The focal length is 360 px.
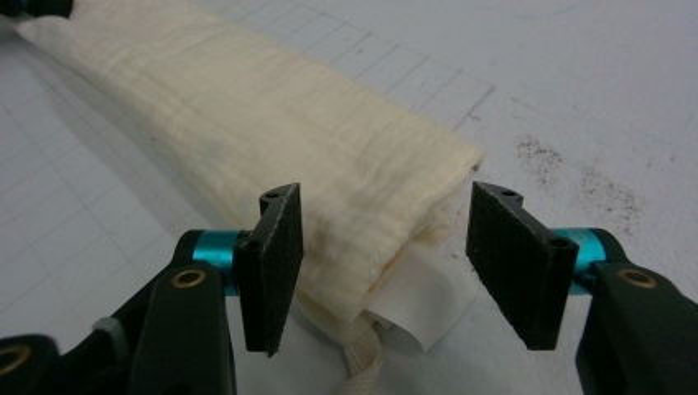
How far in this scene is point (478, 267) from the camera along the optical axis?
94 mm

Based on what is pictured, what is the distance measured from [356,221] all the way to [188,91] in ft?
0.372

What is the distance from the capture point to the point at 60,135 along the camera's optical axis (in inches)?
6.98

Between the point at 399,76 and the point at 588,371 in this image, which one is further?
the point at 399,76

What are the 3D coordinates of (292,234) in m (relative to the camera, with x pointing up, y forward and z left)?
(-0.009, 0.089, 0.014)

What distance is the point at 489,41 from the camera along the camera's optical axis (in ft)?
0.630

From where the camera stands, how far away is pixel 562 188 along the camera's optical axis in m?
0.138

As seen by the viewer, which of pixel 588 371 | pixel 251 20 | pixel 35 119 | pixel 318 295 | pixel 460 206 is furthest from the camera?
pixel 251 20

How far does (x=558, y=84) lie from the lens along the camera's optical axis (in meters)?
0.170

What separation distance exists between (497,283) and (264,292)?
5.4cm

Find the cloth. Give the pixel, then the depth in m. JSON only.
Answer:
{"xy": [272, 140], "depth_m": 0.136}

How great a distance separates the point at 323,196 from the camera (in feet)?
0.368

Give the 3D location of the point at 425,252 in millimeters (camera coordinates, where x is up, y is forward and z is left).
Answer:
(-18, 117, -25)

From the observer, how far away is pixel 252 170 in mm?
129

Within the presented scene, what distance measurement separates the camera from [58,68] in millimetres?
211

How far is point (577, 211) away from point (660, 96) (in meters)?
0.081

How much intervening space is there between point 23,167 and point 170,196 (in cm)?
8.0

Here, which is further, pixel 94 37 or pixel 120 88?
pixel 94 37
